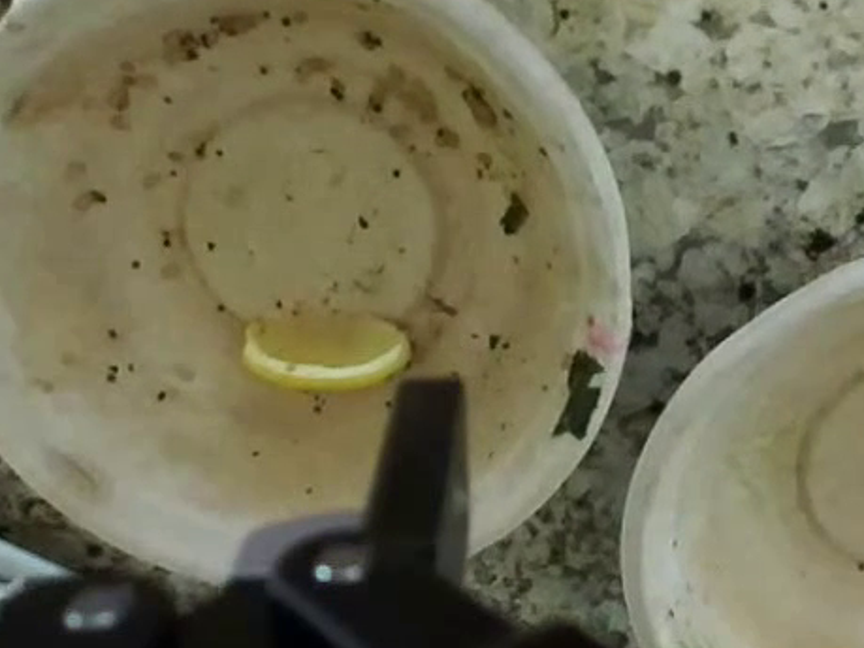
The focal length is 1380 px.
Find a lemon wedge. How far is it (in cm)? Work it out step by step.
Pixel: (332, 353)
Edges: (243, 353), (409, 353)
Size in pixels = 409 - 243 = 166 px
Real size: about 5.5 cm
Distance = focal length * real size / size in pixels = 1380 * 5.5 / 166 = 45.7 cm
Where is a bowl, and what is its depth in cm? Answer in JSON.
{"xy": [256, 132], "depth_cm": 44.3}
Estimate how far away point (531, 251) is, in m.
0.444
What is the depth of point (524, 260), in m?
0.447
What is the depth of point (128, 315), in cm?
46.1
